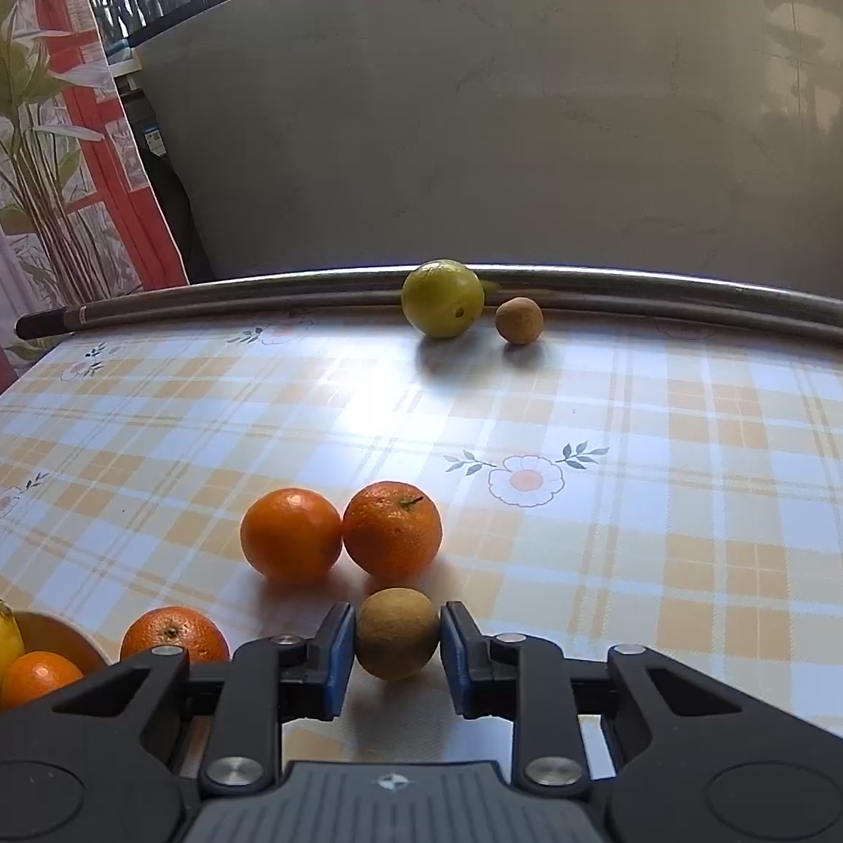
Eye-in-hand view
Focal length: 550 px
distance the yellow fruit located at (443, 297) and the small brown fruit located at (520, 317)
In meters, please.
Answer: 0.045 m
